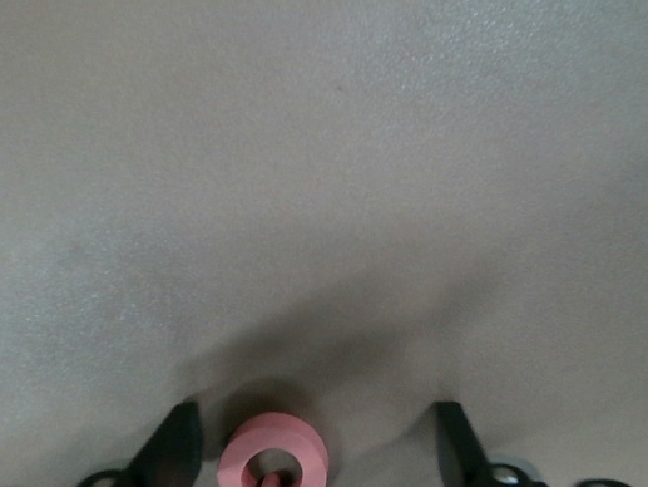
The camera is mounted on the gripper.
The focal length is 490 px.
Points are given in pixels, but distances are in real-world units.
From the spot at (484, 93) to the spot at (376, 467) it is 12 cm.
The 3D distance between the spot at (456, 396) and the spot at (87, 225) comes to 12 cm.
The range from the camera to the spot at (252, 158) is 14 cm.
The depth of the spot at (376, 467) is 15 cm.
